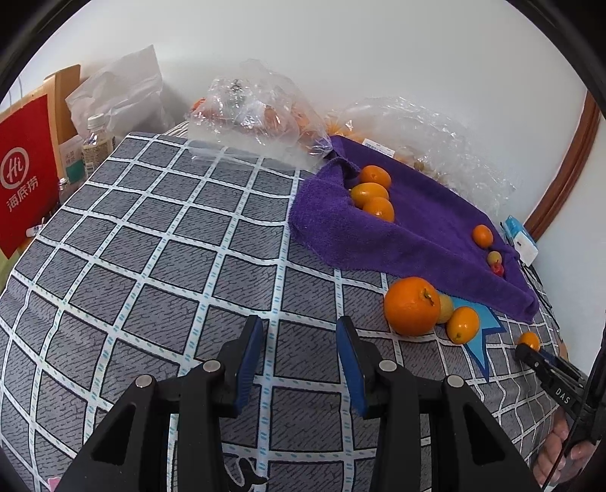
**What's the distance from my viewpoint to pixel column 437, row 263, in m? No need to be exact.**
0.18 m

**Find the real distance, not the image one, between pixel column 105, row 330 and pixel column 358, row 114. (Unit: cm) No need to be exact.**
45 cm

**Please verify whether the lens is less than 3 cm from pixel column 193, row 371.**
no

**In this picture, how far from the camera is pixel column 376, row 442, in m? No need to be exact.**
0.09 m

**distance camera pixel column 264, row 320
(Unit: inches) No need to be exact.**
5 in

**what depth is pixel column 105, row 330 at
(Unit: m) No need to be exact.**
0.09 m

